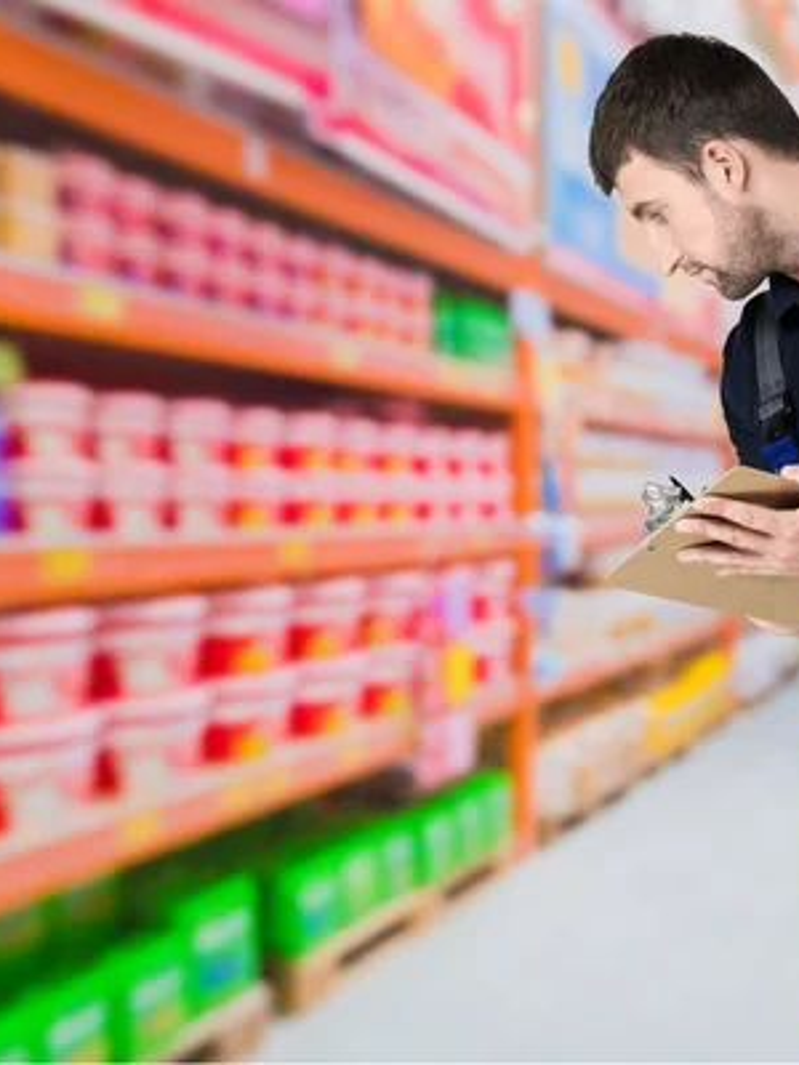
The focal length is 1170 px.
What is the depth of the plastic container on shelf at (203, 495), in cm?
246.9
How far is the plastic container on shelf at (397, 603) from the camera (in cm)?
314.2
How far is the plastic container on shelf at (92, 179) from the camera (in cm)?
219.5
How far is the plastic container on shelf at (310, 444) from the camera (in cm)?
281.6
